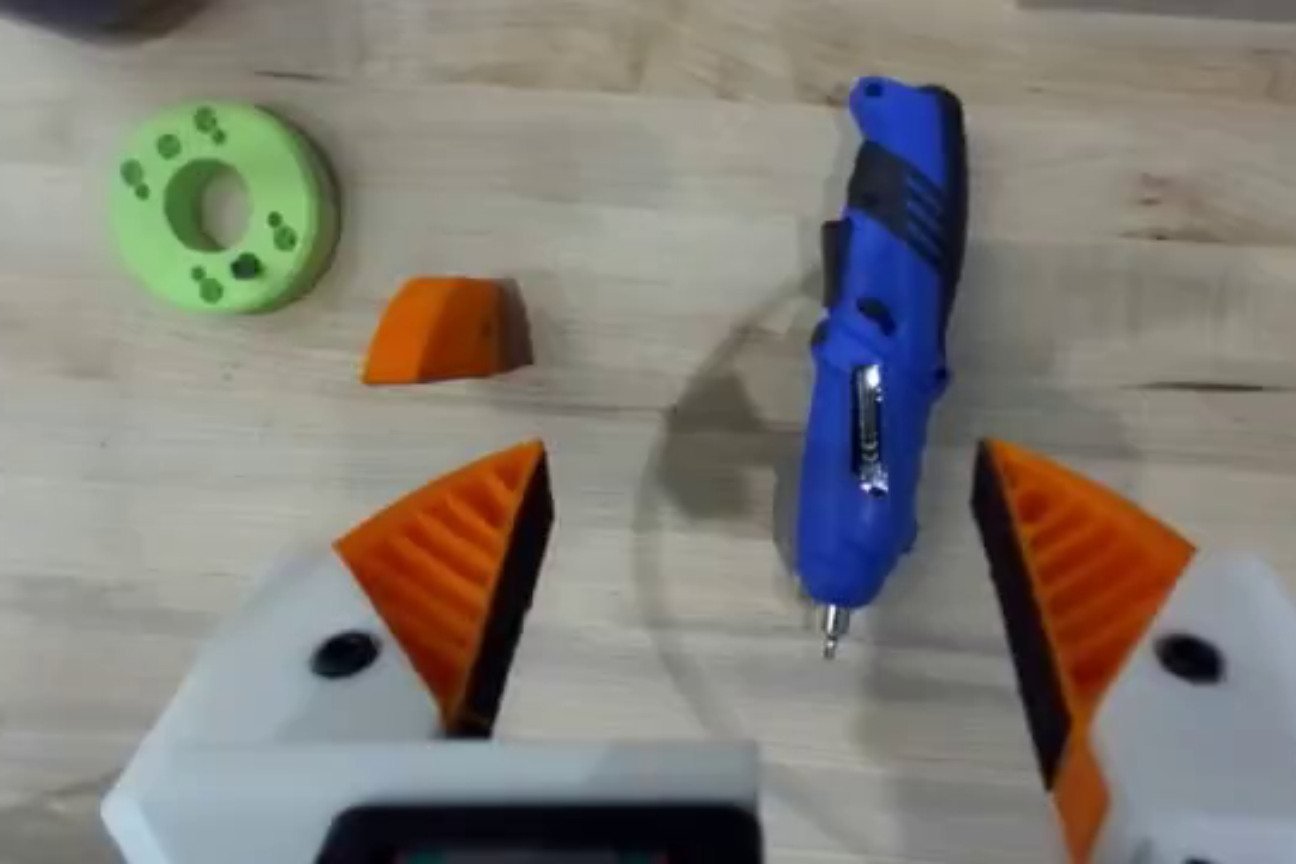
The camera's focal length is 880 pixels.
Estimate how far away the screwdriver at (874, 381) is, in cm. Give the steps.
True span ≈ 21.8 cm
Endpoints: (839, 641), (914, 87)
Span in pixels = √((914 − 839)² + (641 − 87)²) = 559 px
Distance = focal length × true span / span in pixels = 880 × 21.8 / 559 = 34.3 cm
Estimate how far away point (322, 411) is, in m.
0.383
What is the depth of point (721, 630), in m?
0.381
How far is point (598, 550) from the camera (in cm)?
38.1
